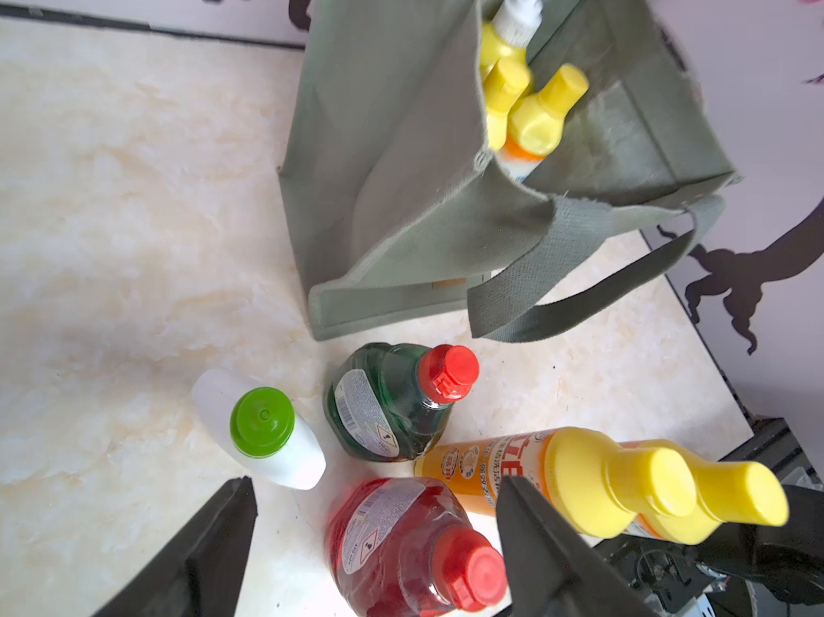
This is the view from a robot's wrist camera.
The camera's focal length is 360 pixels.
left/right distance from the fingertips to the white bottle at (x=262, y=421)
Answer:
Close to 4.8 cm to the left.
